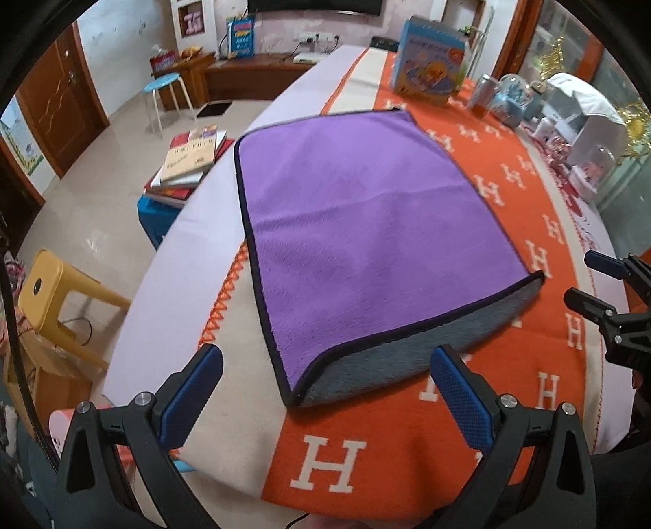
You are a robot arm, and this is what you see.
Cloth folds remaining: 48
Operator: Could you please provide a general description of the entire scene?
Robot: The photo shows an indoor room in which a purple and grey cloth with dark edging lies partly folded on a table covered in orange and white fabric. Black gripper jaws with blue pads reach in from the lower part of the view, with another dark gripper at the right. Stools, a stack of books, wooden doors and a wooden cabinet are visible in the background.
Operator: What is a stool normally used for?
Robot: A stool is normally used as a seat for one person.
Operator: Estimate depth: the purple towel near (x=366, y=228).
Robot: 9.0 in
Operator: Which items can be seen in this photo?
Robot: A two-toned cloth, a covered table, several stools, stacked books, containers, wooden doors, a wooden cabinet and black grippers can be seen.
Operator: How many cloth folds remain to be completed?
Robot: There are 48 cloth folds remaining.
